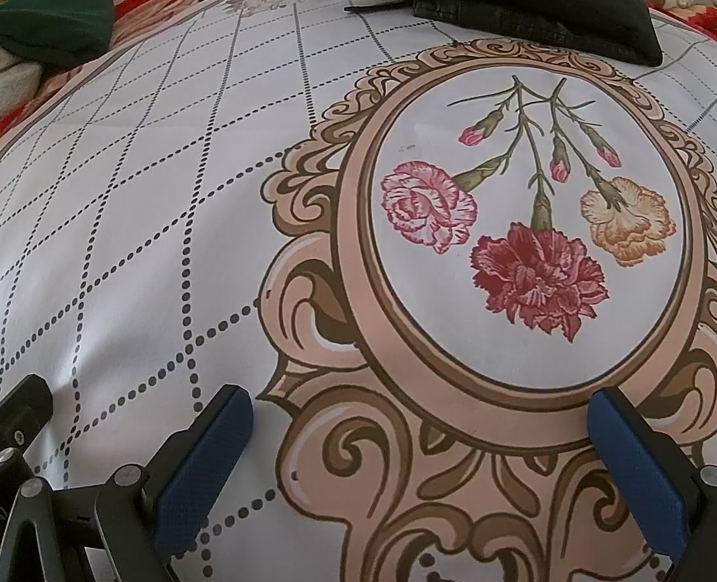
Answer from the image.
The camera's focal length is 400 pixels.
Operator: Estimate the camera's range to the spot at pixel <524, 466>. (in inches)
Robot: Estimated at 4.1 in.
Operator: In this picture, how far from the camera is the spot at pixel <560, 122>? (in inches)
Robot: Somewhere near 7.6 in.
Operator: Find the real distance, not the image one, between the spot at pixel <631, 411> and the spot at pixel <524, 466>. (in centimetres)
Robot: I get 3.6 cm.
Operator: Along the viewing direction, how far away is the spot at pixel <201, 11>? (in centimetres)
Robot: Around 40.6 cm.
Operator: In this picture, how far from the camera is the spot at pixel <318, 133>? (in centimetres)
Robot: 19.8 cm, roughly.
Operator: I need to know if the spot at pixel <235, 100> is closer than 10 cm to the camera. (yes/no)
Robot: no
